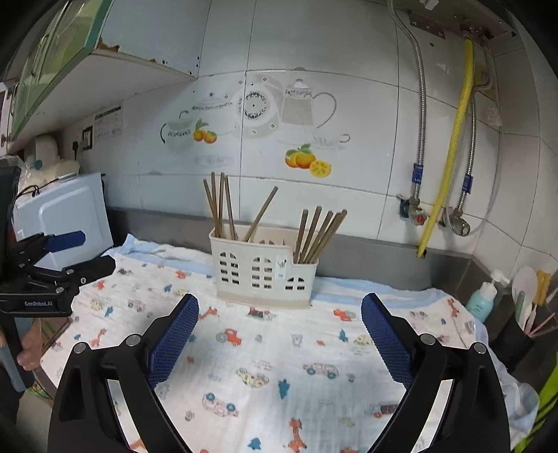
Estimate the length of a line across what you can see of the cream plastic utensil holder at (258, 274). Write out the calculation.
Physical size: about 18.5 cm
Edges: (213, 262), (315, 270)
Size in the image = sqrt((315 - 213)^2 + (270 - 262)^2) = 102 px
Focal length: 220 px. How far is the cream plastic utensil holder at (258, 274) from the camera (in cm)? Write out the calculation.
Depth = focal length * physical size / size in the image = 220 * 18.5 / 102 = 39.9 cm
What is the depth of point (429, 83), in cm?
28.9
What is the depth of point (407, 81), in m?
0.304
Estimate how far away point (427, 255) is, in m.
0.431
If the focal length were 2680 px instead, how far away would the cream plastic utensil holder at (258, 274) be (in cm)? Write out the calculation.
Depth = focal length * physical size / size in the image = 2680 * 18.5 / 102 = 486.1 cm
